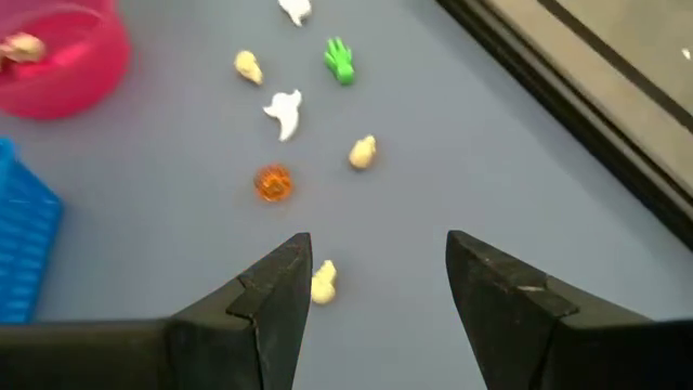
Checking: how far is the white ghost near (284, 112) from my camera right now? (Unit: cm) Number only.
Answer: 23.9
Checking: how far is the orange pumpkin near (274, 181) from my camera right now? (Unit: cm) Number only.
Answer: 21.8
Checking: how far is point (24, 268) from my camera right now? (Unit: cm) Number only.
Answer: 18.3
Checking: how far is point (593, 155) from my camera right now? (Unit: cm) Number only.
Answer: 25.2
